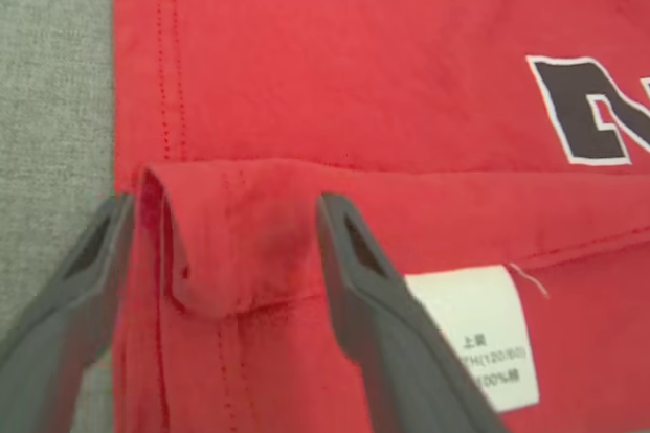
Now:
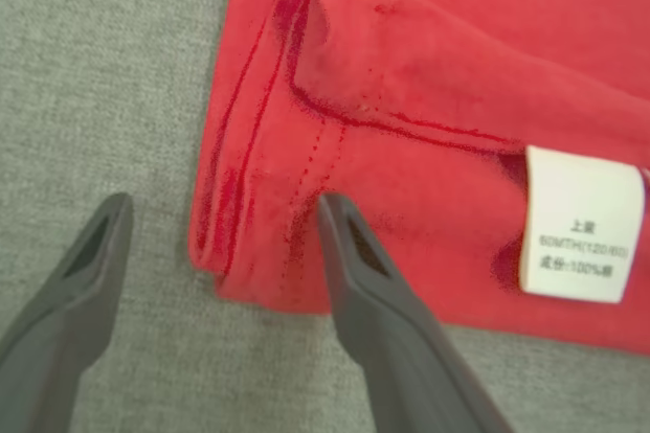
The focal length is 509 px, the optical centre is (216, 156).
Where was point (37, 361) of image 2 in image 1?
on the gripper
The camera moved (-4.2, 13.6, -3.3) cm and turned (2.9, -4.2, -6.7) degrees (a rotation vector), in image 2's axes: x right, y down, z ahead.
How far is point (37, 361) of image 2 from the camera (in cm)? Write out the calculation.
Same point in image 1: it moves with the camera, so can't triangulate
Depth ~ 6.8 cm
